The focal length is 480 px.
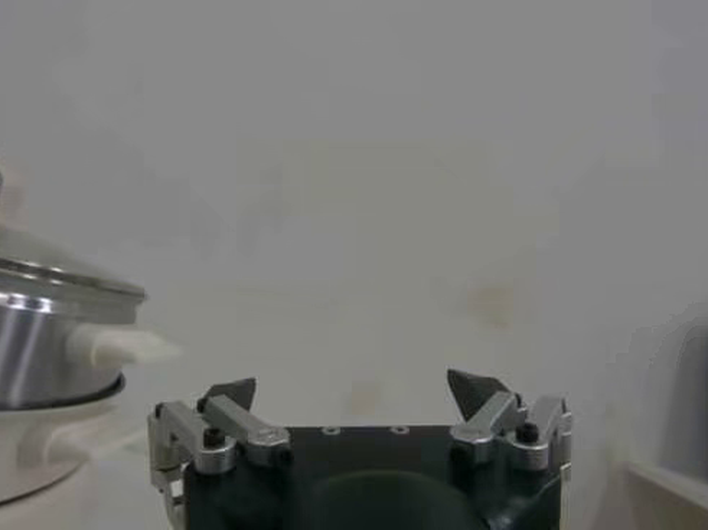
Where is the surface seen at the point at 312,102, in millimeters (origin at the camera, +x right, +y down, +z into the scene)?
(-63, -242, 712)

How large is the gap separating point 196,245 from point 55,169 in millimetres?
233

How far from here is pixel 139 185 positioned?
0.682 m

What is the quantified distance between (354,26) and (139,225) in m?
0.435

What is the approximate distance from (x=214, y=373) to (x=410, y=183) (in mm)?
400

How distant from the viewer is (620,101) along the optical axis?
0.744 metres

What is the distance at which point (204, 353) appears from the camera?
67.3cm

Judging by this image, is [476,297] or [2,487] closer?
[2,487]

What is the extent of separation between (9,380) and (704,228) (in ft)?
2.944

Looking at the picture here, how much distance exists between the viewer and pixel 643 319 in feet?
2.440

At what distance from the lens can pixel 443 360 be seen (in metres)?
0.711

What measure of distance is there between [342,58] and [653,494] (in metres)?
0.761

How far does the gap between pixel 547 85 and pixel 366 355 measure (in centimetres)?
48.9

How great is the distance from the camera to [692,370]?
750 mm

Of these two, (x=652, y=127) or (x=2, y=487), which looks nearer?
(x=2, y=487)

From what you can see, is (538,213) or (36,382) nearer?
(36,382)

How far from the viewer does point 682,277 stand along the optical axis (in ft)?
2.462

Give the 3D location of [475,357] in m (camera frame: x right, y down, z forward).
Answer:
(0.180, 0.139, 0.716)

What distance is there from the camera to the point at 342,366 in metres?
0.695

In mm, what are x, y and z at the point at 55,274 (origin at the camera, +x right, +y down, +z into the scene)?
(-179, 6, 275)

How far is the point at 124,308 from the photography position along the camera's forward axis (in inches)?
13.35
